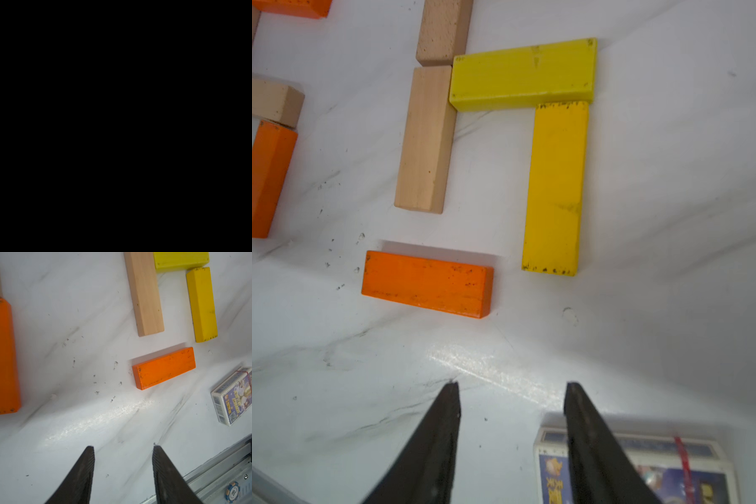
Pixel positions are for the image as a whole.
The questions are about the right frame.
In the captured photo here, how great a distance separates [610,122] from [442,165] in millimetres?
106

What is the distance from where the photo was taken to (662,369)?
14.8 centimetres

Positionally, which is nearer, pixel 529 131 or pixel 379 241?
pixel 529 131

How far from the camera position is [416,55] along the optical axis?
18.7 centimetres

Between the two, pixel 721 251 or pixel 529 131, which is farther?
pixel 529 131

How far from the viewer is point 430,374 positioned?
19.1 centimetres

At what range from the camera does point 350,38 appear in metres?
0.226

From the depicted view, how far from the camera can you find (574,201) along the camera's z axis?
0.498ft

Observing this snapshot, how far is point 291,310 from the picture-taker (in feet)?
0.761

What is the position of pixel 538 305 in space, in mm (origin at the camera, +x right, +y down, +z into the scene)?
(21, 29, 170)

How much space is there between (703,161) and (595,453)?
14.3 cm

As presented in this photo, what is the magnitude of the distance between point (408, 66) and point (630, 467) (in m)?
0.246

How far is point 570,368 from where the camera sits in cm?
16.3

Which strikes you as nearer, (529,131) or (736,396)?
(736,396)

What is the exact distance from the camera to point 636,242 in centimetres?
15.4

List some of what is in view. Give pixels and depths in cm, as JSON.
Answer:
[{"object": "loose orange block", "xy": [428, 284], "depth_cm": 17.8}, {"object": "yellow bar", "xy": [524, 73], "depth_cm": 16.3}]

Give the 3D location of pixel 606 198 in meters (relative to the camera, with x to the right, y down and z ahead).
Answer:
(0.059, -0.029, 0.160)

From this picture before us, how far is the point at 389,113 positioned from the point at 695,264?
222 millimetres
